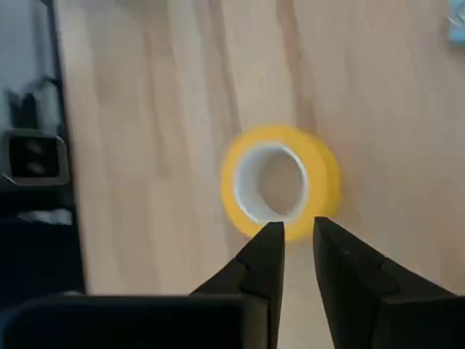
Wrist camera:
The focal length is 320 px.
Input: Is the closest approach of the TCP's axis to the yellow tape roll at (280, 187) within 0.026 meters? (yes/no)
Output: Yes.
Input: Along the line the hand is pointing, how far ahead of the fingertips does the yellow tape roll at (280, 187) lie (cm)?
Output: About 7.3 centimeters.
